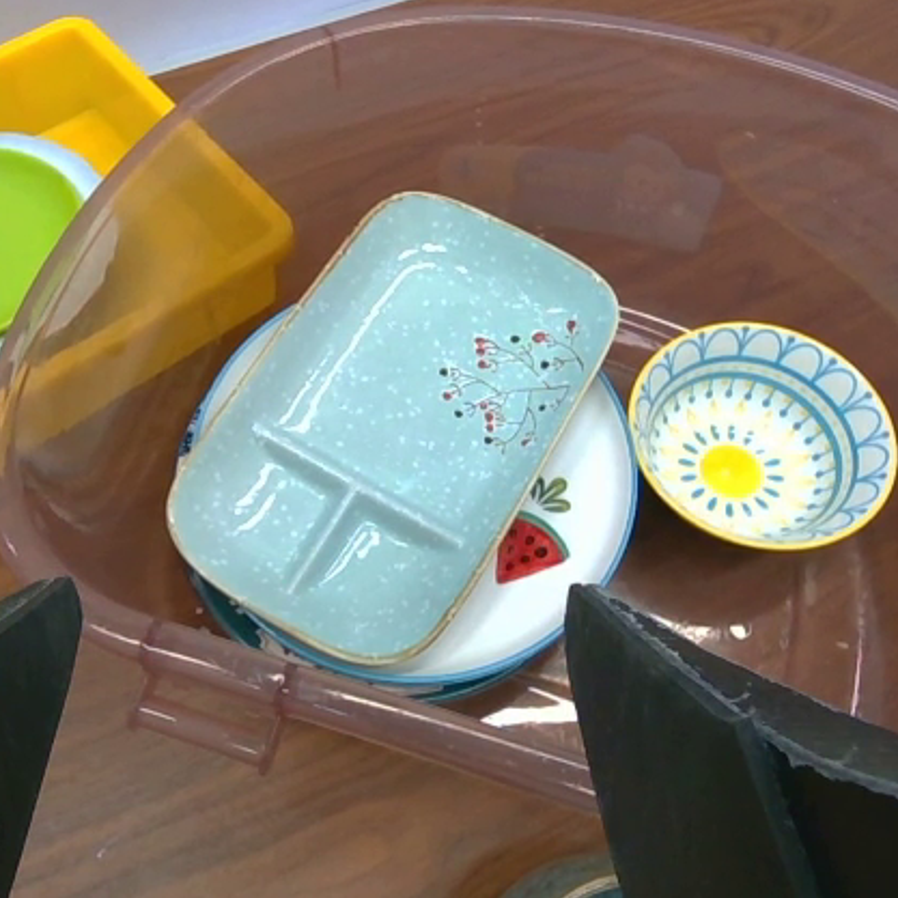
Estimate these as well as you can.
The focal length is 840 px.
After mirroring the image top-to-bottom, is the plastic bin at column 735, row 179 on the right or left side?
Right

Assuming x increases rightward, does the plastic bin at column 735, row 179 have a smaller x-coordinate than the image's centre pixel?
No

